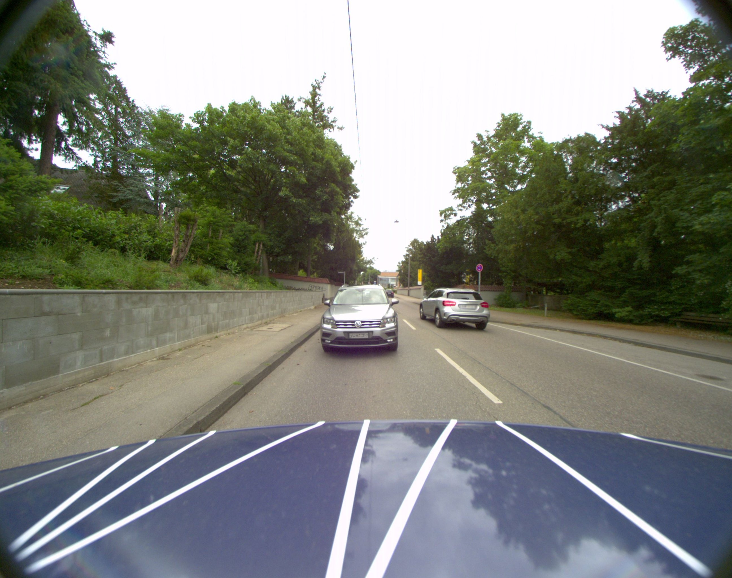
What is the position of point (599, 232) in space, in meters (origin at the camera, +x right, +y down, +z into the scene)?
(11.29, -2.86, 12.48)

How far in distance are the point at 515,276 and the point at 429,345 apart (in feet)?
70.3

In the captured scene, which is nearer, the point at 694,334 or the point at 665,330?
the point at 694,334

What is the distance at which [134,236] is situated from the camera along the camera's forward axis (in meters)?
8.32

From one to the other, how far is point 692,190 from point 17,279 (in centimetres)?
1832

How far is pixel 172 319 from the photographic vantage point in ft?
16.9

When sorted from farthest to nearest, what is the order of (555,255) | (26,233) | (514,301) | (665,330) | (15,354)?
(514,301), (555,255), (665,330), (26,233), (15,354)

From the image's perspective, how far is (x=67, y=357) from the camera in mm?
3344

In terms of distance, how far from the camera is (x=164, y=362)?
491 centimetres

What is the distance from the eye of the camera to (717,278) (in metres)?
9.98

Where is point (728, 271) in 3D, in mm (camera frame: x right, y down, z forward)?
(13538, -780, 9634)

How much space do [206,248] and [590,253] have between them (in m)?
18.7

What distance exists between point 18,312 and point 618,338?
552 inches

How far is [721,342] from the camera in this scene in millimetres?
8243

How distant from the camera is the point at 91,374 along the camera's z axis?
363cm

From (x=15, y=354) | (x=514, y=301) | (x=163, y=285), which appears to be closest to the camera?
(x=15, y=354)

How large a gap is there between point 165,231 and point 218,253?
1899mm

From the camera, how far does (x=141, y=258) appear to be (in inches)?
306

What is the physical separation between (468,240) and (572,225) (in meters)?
9.64

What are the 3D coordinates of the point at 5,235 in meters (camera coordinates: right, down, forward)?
(-7.20, -1.11, 5.11)

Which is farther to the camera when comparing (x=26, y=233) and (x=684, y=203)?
(x=684, y=203)

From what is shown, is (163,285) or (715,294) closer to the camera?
(163,285)

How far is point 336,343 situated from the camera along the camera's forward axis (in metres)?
5.46
